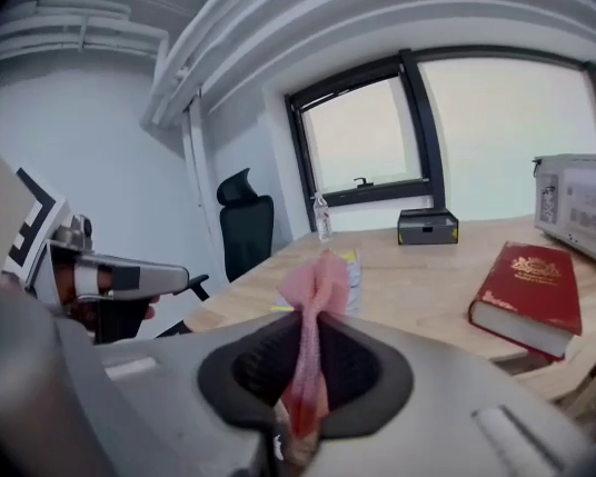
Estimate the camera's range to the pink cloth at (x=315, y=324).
The pink cloth at (x=315, y=324) sits 10.1 cm from the camera.

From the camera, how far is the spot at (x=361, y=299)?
In this image, the depth of the spot at (x=361, y=299) is roughly 33.7 cm.

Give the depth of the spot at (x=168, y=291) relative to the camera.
Relative to the camera, the spot at (x=168, y=291) sits at a depth of 13.5 cm.

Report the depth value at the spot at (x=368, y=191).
From the viewpoint of this photo, the spot at (x=368, y=191) is 106.2 cm away.

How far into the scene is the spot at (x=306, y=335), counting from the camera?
From the viewpoint of this photo, the spot at (x=306, y=335) is 9.9 cm away.

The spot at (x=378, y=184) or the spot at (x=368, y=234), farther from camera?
As for the spot at (x=378, y=184) and the spot at (x=368, y=234), the farther away is the spot at (x=378, y=184).

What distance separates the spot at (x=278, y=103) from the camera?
From the viewpoint of this photo, the spot at (x=278, y=103) is 104.3 cm away.

